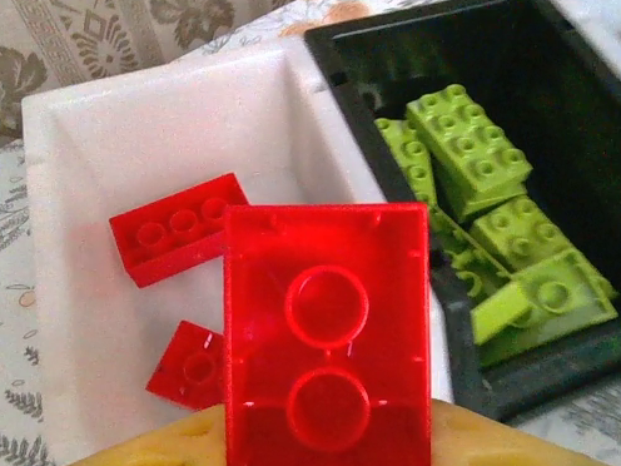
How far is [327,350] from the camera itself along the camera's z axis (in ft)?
0.226

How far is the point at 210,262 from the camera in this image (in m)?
0.246

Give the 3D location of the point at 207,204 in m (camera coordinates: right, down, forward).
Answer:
(-0.049, -0.013, 0.234)

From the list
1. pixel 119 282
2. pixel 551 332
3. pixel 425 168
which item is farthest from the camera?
pixel 425 168

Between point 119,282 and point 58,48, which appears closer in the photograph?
point 119,282

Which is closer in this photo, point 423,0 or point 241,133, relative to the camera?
point 241,133

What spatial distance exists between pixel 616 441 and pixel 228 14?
344 mm

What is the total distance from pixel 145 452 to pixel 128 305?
0.521 feet

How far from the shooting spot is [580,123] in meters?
0.222

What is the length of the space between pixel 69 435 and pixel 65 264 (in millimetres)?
57

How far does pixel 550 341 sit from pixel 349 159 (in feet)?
0.350

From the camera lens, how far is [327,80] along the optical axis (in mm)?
204

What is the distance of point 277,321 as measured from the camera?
0.069 m

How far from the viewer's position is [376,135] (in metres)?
0.188

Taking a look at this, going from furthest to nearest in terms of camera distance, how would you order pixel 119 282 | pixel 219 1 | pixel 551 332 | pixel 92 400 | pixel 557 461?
pixel 219 1
pixel 119 282
pixel 551 332
pixel 92 400
pixel 557 461

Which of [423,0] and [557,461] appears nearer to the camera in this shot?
[557,461]

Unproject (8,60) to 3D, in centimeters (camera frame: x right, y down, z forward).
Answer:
(-16.9, -9.6, 27.7)

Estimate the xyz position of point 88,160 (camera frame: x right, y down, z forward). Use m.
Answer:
(-0.098, -0.032, 0.217)

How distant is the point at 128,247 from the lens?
226 mm

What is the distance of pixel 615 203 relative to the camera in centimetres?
21.4

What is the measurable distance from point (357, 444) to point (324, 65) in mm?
172

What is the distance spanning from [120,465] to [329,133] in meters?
0.146

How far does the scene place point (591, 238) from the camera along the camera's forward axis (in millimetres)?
236
